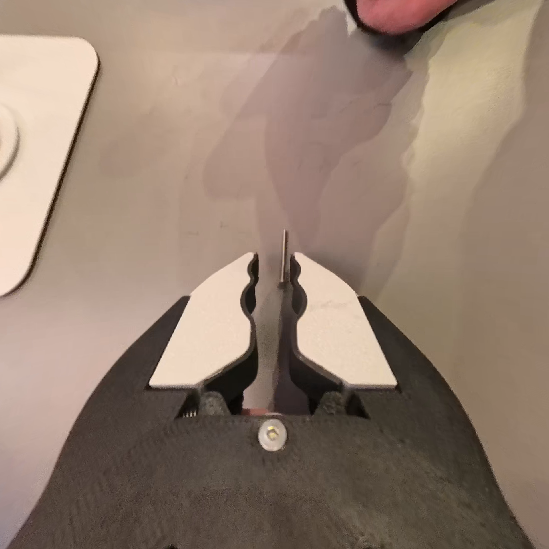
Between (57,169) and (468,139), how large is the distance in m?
0.298

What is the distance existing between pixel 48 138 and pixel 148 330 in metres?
0.215

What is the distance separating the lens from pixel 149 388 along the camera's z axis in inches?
2.43

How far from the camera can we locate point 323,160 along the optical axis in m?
0.162

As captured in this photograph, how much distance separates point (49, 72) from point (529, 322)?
39.7 centimetres

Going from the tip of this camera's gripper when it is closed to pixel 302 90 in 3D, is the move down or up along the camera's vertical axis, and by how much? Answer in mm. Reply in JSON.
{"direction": "up", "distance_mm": 128}

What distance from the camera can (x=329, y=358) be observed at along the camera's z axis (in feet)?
0.227

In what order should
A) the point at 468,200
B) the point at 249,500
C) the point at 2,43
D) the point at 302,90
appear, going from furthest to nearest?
1. the point at 2,43
2. the point at 302,90
3. the point at 468,200
4. the point at 249,500

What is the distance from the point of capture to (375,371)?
0.066m

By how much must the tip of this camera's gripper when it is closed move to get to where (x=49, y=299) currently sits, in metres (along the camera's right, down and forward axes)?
(-0.160, 0.028, 0.021)

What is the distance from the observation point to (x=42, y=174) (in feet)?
0.585

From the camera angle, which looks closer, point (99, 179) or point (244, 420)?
point (244, 420)

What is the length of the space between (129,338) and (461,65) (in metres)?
0.299

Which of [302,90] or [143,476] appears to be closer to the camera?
[143,476]

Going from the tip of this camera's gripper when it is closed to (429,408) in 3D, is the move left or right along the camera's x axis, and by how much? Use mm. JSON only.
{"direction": "right", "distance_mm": 39}

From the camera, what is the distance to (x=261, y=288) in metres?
0.151

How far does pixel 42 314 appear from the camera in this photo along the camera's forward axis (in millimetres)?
162

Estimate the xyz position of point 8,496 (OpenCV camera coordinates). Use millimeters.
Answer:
(-166, 138, 144)

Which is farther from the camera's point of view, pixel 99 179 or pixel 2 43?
pixel 2 43

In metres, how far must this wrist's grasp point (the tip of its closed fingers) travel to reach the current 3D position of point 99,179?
0.152

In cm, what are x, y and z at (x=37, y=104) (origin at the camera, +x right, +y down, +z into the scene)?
(-19.6, -14.1, 19.1)

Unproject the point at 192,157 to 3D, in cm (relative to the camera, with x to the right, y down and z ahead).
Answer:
(-6.2, -8.7, 17.3)

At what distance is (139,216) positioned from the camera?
0.169 meters

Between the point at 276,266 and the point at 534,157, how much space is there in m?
0.179

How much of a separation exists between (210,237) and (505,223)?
0.618ft

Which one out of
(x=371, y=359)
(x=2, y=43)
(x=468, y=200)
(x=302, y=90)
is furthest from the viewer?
(x=2, y=43)

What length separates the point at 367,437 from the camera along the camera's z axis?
1.92 inches
